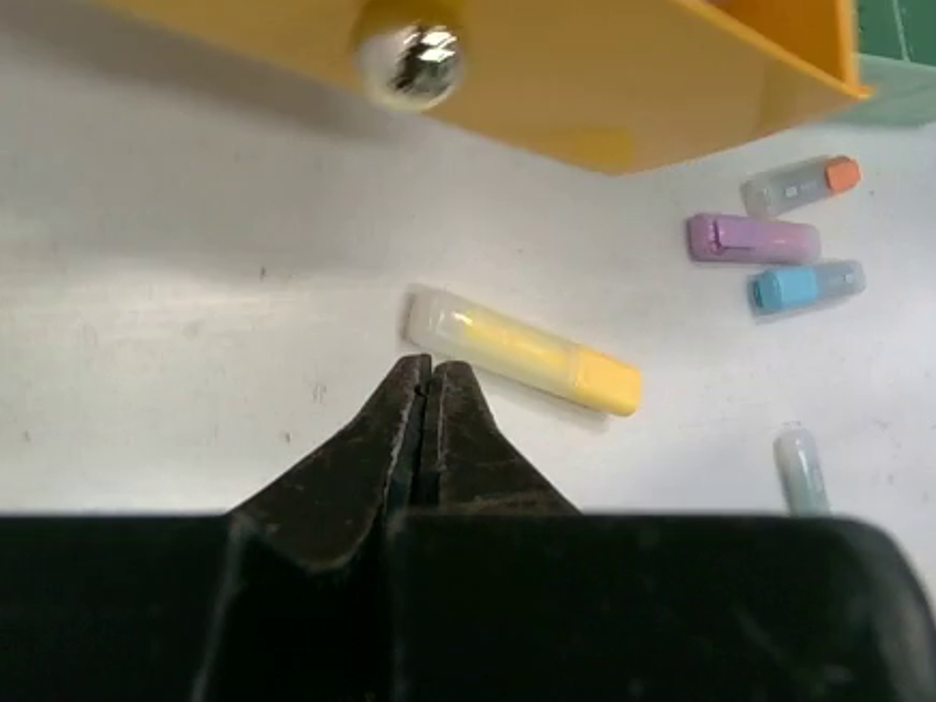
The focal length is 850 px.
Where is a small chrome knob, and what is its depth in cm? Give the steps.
Location: (411, 65)
Edge pixels: (357, 63), (462, 63)
Size in the image = 462 - 357 = 105 px
Actual size ≈ 2.0 cm
Distance = focal length × actual size / size in the image = 850 × 2.0 / 105 = 16.2 cm
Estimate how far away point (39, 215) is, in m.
0.242
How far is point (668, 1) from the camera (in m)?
0.155
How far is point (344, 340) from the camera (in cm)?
30.1
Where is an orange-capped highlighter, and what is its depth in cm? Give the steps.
Location: (460, 329)
Edge pixels: (515, 379), (533, 328)
Size in the image = √((533 - 515)² + (379 - 328)²) = 54 px
Actual size ≈ 2.2 cm
Distance = focal length × actual size / size in the image = 850 × 2.2 / 54 = 34.6 cm
